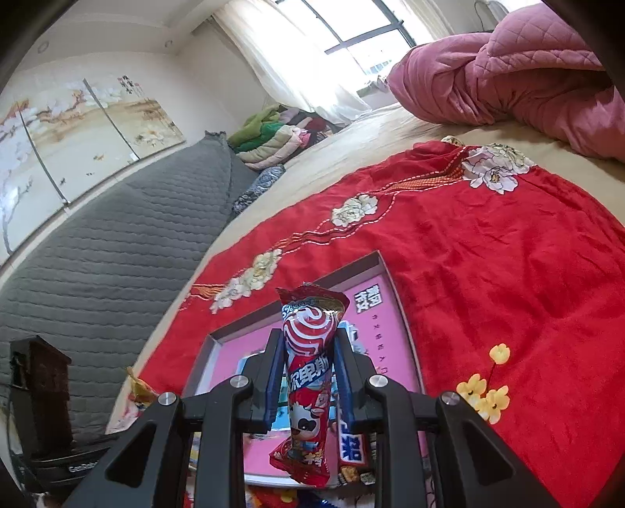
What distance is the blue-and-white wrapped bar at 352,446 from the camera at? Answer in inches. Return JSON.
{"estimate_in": 4.4}
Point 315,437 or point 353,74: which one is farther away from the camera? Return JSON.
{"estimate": "point 353,74"}
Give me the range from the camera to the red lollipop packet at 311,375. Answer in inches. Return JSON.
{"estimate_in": 4.2}
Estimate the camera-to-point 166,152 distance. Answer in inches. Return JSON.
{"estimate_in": 51.9}
